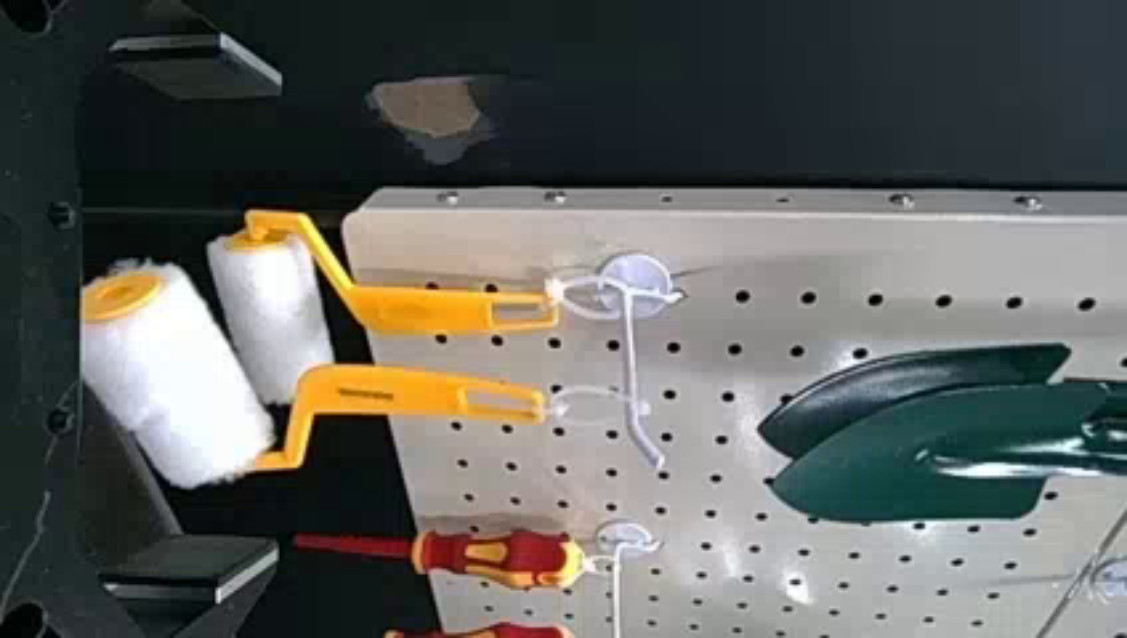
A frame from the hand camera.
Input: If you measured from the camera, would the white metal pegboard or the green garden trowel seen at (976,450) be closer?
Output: The green garden trowel
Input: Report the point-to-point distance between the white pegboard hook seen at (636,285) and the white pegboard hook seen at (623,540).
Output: Roughly 178 mm
